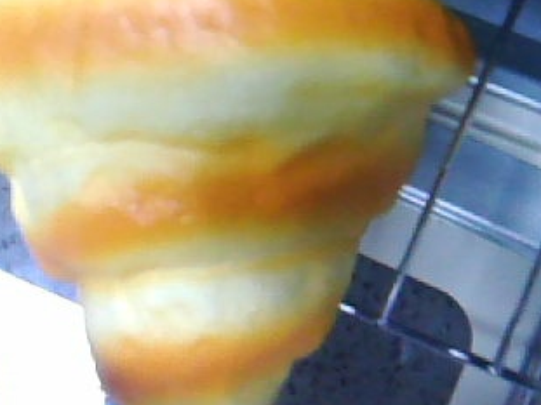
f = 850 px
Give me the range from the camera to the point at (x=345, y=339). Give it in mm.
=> 227 mm
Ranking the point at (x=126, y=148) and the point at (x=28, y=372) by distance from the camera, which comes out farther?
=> The point at (x=28, y=372)
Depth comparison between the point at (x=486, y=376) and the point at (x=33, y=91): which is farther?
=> The point at (x=486, y=376)
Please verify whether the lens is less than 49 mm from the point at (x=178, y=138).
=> No
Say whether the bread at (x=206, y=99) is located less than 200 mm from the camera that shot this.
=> Yes
